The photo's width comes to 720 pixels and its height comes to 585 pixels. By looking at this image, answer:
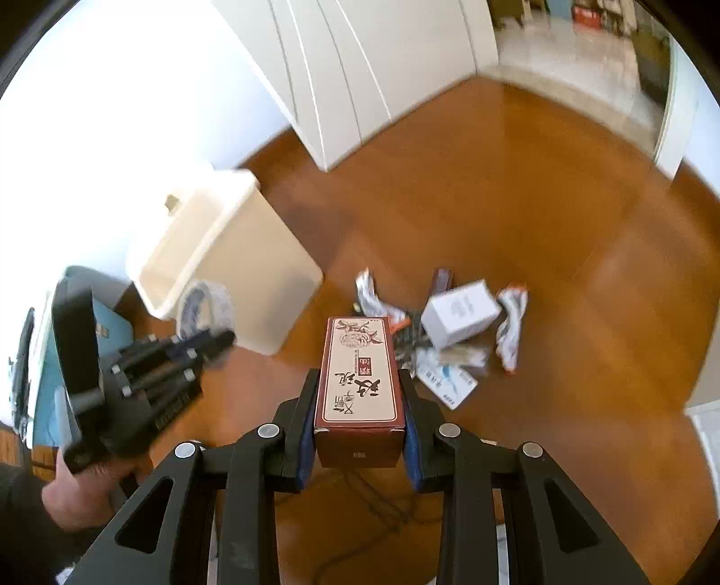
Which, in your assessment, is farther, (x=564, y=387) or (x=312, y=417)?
(x=564, y=387)

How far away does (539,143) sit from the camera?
48.2 cm

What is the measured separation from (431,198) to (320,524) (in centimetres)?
64.3

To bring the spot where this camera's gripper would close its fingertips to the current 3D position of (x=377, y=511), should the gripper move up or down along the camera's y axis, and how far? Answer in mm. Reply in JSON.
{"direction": "down", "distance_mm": 269}

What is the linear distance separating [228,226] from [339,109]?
1.555ft

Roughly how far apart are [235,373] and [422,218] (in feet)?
1.604

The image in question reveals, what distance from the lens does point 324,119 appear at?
1.793ft

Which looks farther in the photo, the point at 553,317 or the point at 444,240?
the point at 444,240

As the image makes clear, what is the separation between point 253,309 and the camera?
1.281 ft

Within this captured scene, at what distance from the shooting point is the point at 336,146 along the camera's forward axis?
0.622m

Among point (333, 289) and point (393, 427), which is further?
point (333, 289)

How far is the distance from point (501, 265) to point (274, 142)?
75.7cm

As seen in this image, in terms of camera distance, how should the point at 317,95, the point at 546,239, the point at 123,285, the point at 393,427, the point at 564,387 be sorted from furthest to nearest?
the point at 123,285 → the point at 317,95 → the point at 546,239 → the point at 564,387 → the point at 393,427

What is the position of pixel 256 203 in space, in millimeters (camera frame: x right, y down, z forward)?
(-132, -140, 330)

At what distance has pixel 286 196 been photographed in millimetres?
701

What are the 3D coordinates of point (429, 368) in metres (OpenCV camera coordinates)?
(0.107, 0.087, 0.394)

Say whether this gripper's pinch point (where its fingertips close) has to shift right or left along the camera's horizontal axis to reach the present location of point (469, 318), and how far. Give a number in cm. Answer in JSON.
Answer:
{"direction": "right", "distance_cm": 14.7}

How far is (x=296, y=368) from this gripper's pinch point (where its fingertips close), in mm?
373

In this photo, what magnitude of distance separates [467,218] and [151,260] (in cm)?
57.6

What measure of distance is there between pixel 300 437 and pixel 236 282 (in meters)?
0.306

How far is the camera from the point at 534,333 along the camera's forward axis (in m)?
0.359

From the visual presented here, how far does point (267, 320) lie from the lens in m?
0.426

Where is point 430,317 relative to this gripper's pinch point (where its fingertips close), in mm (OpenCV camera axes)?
(100, -25, 241)

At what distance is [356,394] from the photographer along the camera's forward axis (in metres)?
0.097

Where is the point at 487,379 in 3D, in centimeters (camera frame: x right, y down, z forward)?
(19.0, 10.0, 36.1)

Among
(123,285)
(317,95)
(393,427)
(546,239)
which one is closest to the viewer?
(393,427)

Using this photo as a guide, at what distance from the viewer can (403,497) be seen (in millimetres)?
336
